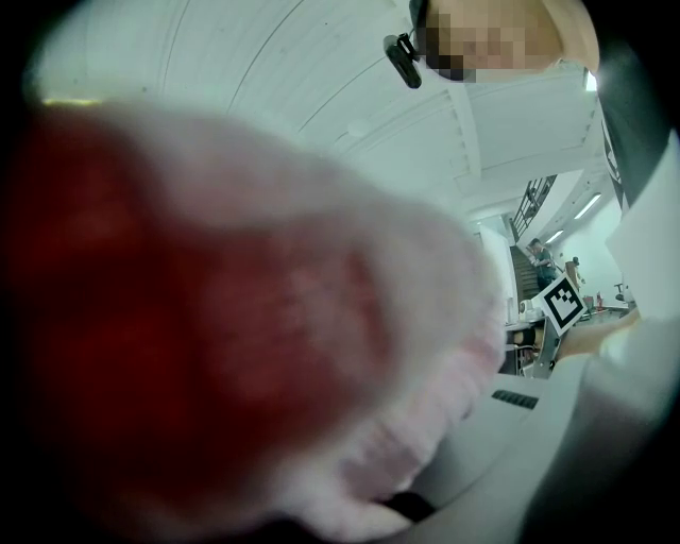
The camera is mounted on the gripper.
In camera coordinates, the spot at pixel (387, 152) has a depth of 1.940m.
